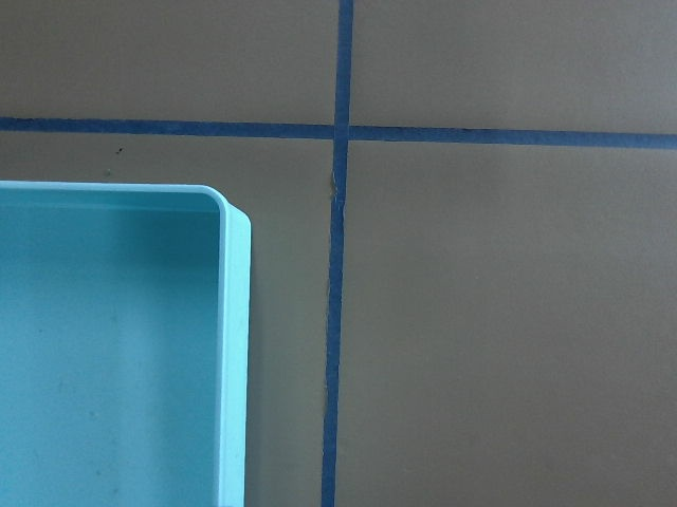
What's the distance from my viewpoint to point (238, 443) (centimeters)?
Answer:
34.1
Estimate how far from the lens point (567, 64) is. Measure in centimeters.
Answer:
35.0
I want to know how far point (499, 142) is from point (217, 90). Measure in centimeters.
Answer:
20.9
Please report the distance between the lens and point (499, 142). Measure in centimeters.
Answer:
35.3
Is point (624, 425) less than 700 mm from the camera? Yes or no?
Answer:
yes
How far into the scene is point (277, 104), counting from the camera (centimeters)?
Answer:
35.6
